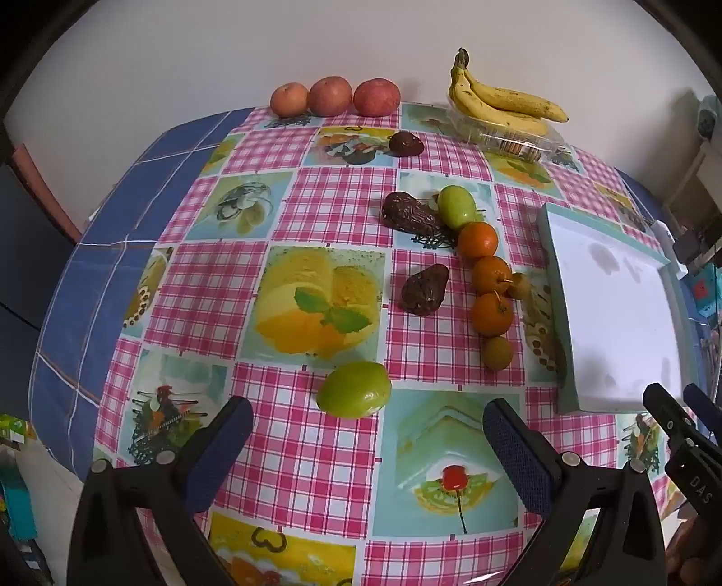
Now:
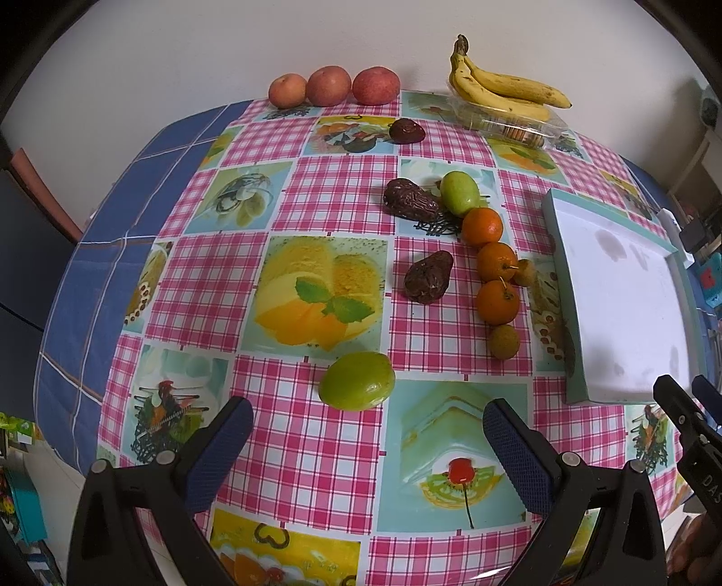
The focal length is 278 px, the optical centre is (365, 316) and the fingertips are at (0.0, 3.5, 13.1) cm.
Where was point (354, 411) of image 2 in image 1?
[351, 419]
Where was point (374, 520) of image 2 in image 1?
[370, 525]
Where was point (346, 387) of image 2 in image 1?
[344, 395]
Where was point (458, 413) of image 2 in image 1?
[452, 422]
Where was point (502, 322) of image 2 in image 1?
[496, 334]
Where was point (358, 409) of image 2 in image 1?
[355, 416]
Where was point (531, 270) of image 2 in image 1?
[525, 283]
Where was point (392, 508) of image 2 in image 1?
[387, 513]
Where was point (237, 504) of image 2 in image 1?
[234, 508]
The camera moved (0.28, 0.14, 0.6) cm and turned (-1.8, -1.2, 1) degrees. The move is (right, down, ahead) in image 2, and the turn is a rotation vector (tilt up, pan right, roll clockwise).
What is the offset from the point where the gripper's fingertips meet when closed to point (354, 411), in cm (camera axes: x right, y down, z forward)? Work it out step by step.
Same point in image 1: (351, 419)
Lens distortion: small
Corrected for the turn = (351, 419) rotated by (1.8, 1.2, -1) degrees = (359, 409)
Shift in x = 359 - 354 = 5 px, too small to triangulate
Depth by eye: about 17.2 cm
Right of the camera: about -0.7 cm
Down from the camera: about 6.1 cm
From the fingertips = (right, down, depth) - fingertips = (-0.7, 6.1, 17.2) - (0.0, 3.5, 13.1) = (-0.7, 2.6, 4.1) cm
If I closed now, would that point be between the fingertips? no
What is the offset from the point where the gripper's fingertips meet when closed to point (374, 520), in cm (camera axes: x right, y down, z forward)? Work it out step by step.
Same point in image 1: (370, 525)
Lens distortion: too large to triangulate
Depth by eye: about 15.0 cm
Right of the camera: about 0.6 cm
Down from the camera: about 13.7 cm
From the fingertips = (right, down, depth) - fingertips = (0.6, 13.7, 15.0) - (0.0, 3.5, 13.1) = (0.6, 10.2, 1.9) cm
If I closed now, would that point be between the fingertips? no
